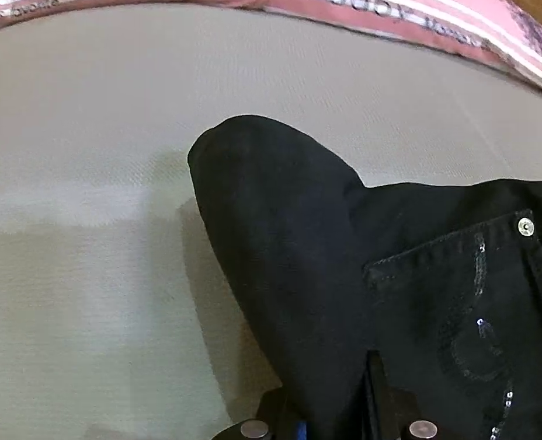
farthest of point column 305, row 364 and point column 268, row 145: point column 268, row 145
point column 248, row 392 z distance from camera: 144 millimetres
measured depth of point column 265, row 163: 140 millimetres
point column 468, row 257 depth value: 148 millimetres
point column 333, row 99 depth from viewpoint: 280 millimetres
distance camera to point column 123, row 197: 195 millimetres
